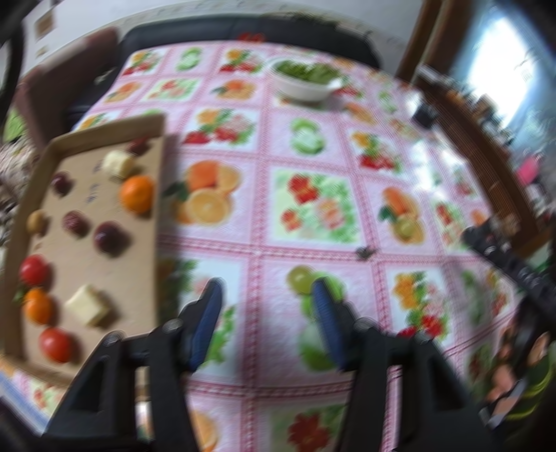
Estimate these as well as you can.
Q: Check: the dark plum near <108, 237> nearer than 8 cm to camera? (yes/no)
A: no
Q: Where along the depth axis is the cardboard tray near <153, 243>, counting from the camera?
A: I'd say 14.0 cm.
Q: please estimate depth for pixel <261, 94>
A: It's roughly 33.8 cm from the lens.
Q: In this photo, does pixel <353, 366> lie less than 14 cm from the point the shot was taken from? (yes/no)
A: yes
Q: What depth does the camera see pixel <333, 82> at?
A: Close to 32.3 cm.
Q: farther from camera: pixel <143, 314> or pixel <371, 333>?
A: Farther: pixel <143, 314>
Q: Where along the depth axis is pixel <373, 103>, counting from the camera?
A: Maybe 40.8 cm.
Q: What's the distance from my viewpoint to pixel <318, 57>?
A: Roughly 40.9 cm from the viewpoint.
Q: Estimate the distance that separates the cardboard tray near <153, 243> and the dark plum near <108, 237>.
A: Best guess: 5.4 cm.
